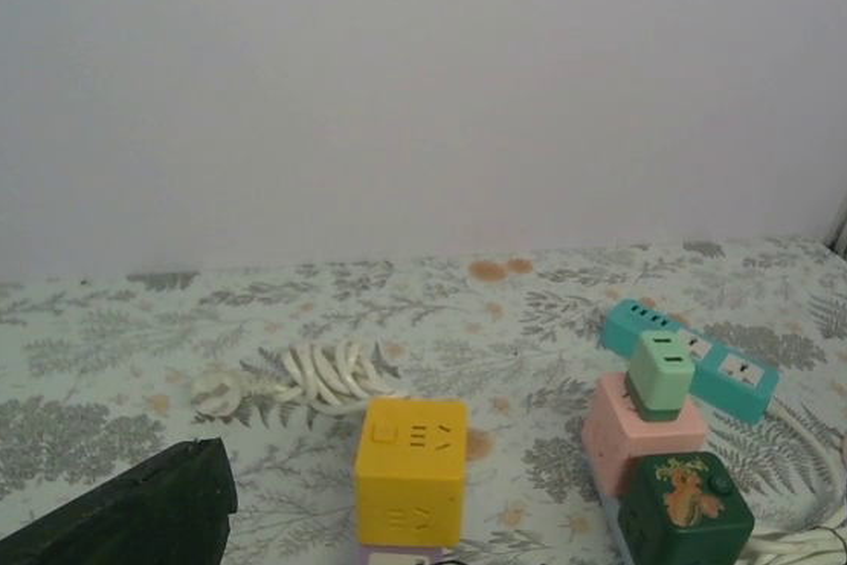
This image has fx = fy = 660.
Of left or right, which half of the picture contains the pink block at pixel 621,439? right
If this photo were printed on thin paper, held up to a light and viewed from the back, on which side would the dark green block at pixel 684,512 be: left or right? left
